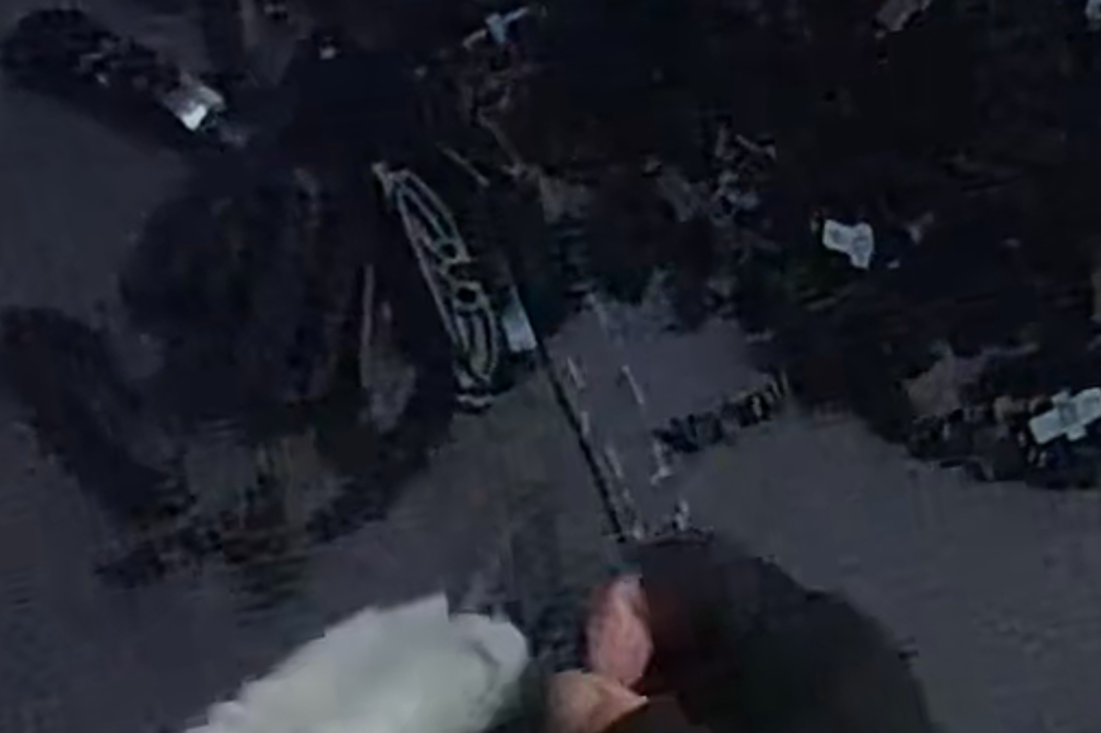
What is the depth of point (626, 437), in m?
0.429
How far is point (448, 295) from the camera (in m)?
0.422
